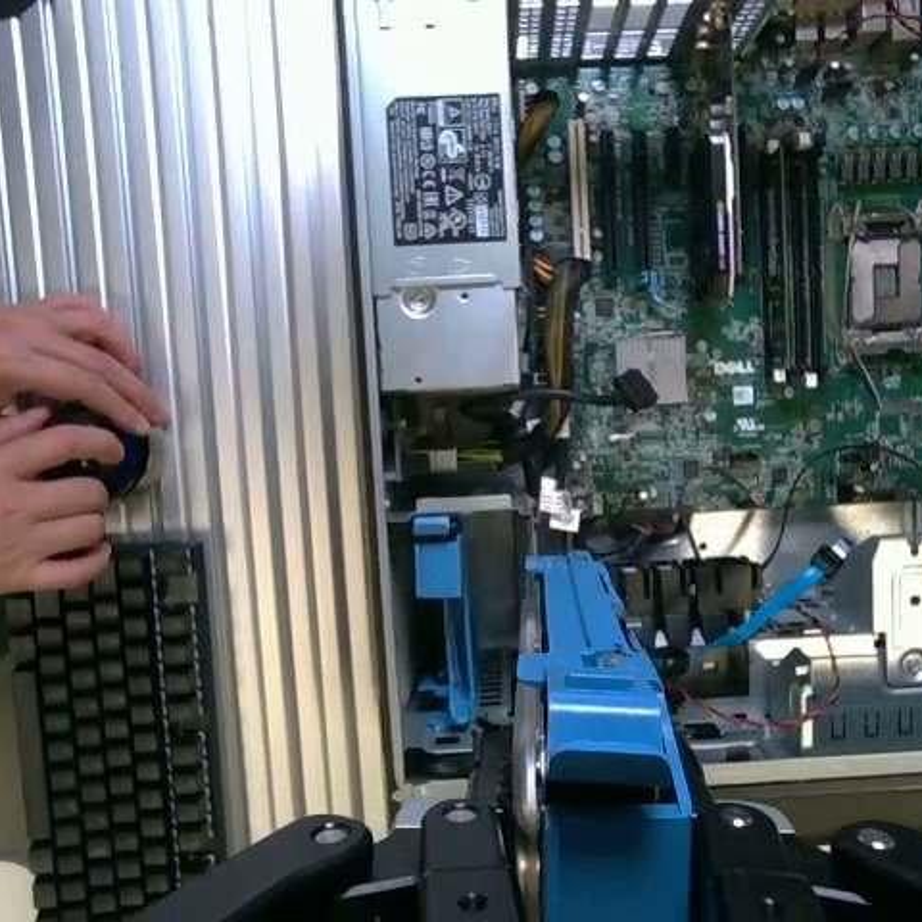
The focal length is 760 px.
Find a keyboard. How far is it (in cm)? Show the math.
Pixel: (106, 711)
Endpoints: (30, 738), (213, 724)
Size in the image = sqrt((213 - 30)^2 + (738 - 724)^2) = 184 px
True size ≈ 11.7 cm
Depth = focal length * true size / size in the image = 760 * 11.7 / 184 = 48.3 cm
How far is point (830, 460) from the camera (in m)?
0.50
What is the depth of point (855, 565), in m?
0.44
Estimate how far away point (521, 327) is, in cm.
35.4
